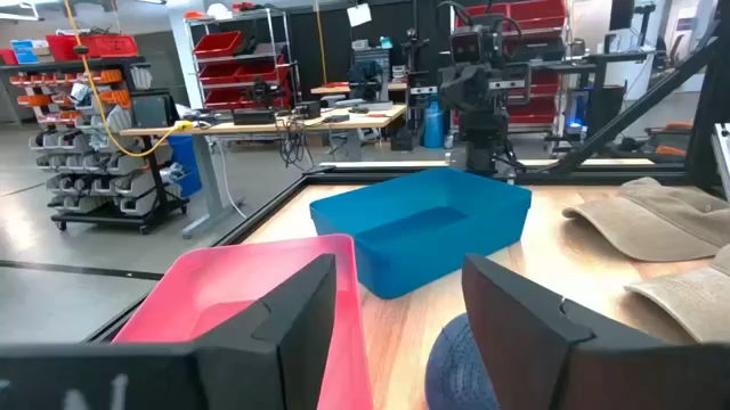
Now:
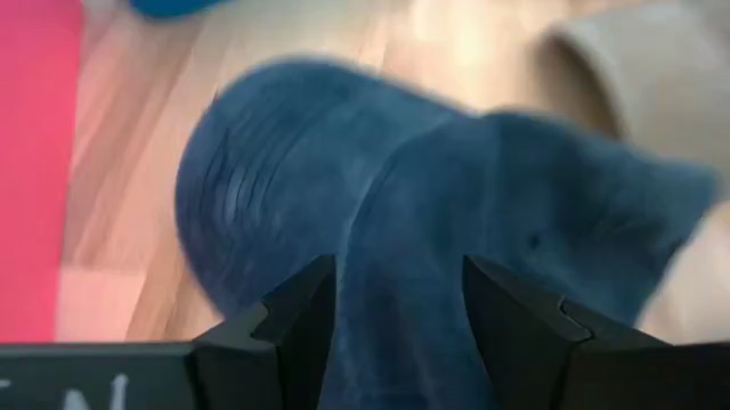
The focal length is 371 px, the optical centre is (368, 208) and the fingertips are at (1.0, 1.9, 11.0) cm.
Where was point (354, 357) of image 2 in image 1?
out of view
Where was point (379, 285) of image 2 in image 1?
out of view
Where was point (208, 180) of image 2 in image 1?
[444, 369]
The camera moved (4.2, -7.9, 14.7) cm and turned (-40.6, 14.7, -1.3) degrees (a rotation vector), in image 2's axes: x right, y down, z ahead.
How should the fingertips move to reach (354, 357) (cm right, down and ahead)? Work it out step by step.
Match in image 1: out of view, so can't triangulate
Depth ~ 12.6 cm
Right of the camera = (x - centre x) * depth / focal length = (354 - 368) * 12.6 / 371 = -0.5 cm
Down from the camera = (y - centre y) * depth / focal length = (357 - 208) * 12.6 / 371 = 5.1 cm
From the fingertips = (right, down, depth) - fingertips = (-0.5, 5.1, 12.6) - (1.0, 1.9, 11.0) = (-1.5, 3.2, 1.6) cm
Would the fingertips close on that exact spot? no
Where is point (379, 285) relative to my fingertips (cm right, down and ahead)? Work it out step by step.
Match in image 1: out of view, so can't triangulate
Depth ~ 12.7 cm
Right of the camera = (x - centre x) * depth / focal length = (379 - 368) * 12.7 / 371 = 0.4 cm
Down from the camera = (y - centre y) * depth / focal length = (285 - 208) * 12.7 / 371 = 2.6 cm
From the fingertips = (right, down, depth) - fingertips = (0.4, 2.6, 12.7) - (1.0, 1.9, 11.0) = (-0.6, 0.7, 1.7) cm
Would the fingertips close on that exact spot? maybe
